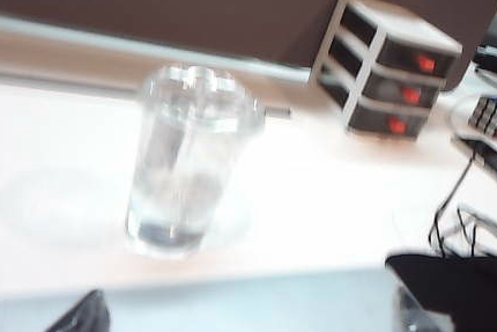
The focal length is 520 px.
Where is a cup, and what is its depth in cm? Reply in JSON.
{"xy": [201, 117], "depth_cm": 36.3}
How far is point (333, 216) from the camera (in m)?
0.54
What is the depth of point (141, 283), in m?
0.38
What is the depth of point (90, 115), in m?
0.55
